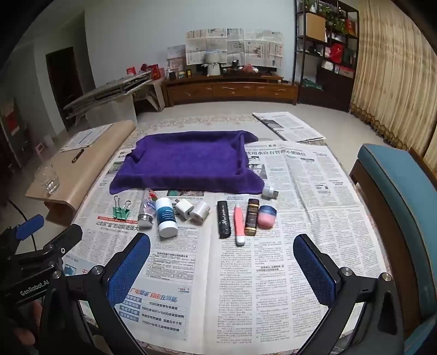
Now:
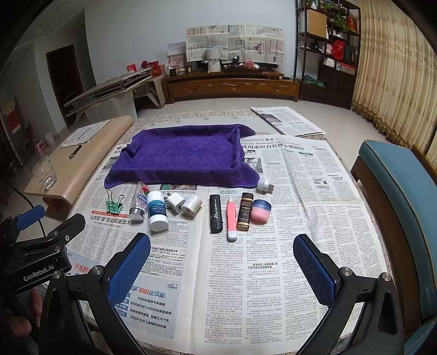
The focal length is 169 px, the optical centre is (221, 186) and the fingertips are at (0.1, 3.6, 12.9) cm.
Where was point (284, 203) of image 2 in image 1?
[288, 208]
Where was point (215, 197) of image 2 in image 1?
[223, 203]
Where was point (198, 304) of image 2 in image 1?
[210, 306]
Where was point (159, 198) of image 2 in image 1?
[168, 205]
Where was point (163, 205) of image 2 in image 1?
[172, 211]
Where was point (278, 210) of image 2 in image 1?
[283, 215]
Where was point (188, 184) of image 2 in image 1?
[195, 190]
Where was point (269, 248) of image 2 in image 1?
[275, 252]
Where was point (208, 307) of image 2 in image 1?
[220, 309]
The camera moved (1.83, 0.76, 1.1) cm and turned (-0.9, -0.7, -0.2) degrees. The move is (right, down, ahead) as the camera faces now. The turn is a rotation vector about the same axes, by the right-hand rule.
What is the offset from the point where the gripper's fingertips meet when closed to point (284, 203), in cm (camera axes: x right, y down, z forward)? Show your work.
In image 1: (288, 208)
Lens distortion: small
With the camera's turn undone = (288, 208) rotated by (0.9, 0.7, 0.2) degrees = (290, 206)
Shift in x = 290 - 284 = 6 px, too small to triangulate
Depth ≈ 32.3 cm
Right of the camera ≈ 12.7 cm
Down from the camera ≈ 3.3 cm
Offset = (right, down, depth) - fingertips = (12.7, 3.3, 32.3) - (0.1, 3.6, 12.9) = (12.6, -0.3, 19.4) cm
Between the fingers? no
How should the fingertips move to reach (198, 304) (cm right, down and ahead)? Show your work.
In image 1: (210, 306)
Lens distortion: too large to triangulate
Depth ≈ 20.3 cm
Right of the camera ≈ -3.4 cm
Down from the camera ≈ 17.3 cm
Offset = (right, down, depth) - fingertips = (-3.4, 17.3, 20.3) - (0.1, 3.6, 12.9) = (-3.5, 13.7, 7.4) cm
Between the fingers? no
